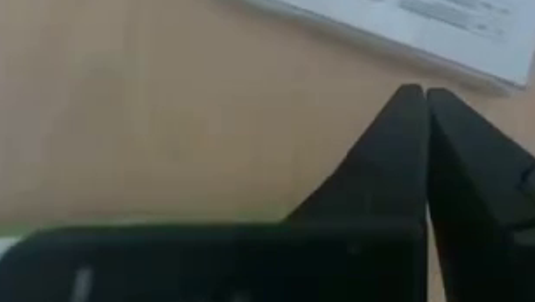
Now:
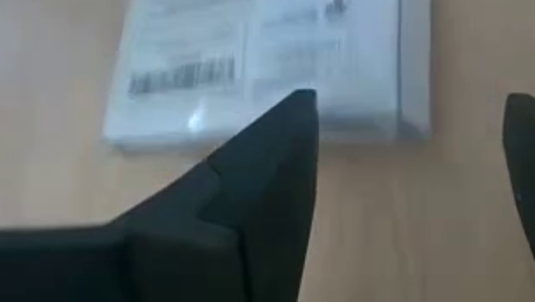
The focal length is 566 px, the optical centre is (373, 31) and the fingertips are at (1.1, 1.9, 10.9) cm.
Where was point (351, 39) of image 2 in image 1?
[507, 10]
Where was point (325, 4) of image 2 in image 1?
out of view
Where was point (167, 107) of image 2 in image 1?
out of view
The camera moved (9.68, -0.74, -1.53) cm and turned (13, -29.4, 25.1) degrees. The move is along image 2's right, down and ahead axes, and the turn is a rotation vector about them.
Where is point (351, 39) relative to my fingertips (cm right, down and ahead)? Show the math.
In image 1: (507, 10)
Lens distortion: small
Without the rotation = (507, 10) rotated by (-13, 29.4, -25.1) degrees = (887, 1)
Disparity in x = 887 - 351 = 536 px
Pixels from centre = 887 - 373 = 514 px
Depth = (focal length * move right - pixels from centre * move ahead) / disparity = (566 * 9.68 - 514 * (-1.53)) / 536 = (5478.88 - (-786.42)) / 536 = 6265.3 / 536 = 11.7 cm
Right of the camera = (x - centre x) * depth / focal length = (351 - 373) * 11.7 / 566 = -0.5 cm
Down from the camera = (y - centre y) * depth / focal length = (39 - 31) * 11.7 / 566 = 0.2 cm
Offset = (right, down, depth) - fingertips = (-0.5, 0.2, 11.7) - (1.1, 1.9, 10.9) = (-1.6, -1.7, 0.8) cm
Would closing now pinch that exact spot? maybe
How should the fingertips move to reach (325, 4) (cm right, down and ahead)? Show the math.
In image 1: out of view, so can't triangulate
Depth by eye ≈ 12.4 cm
Right of the camera = (x - centre x) * depth / focal length = (325 - 373) * 12.4 / 566 = -1.1 cm
Down from the camera = (y - centre y) * depth / focal length = (4 - 31) * 12.4 / 566 = -0.6 cm
Offset = (right, down, depth) - fingertips = (-1.1, -0.6, 12.4) - (1.1, 1.9, 10.9) = (-2.2, -2.5, 1.5) cm
Would closing now pinch that exact spot? no
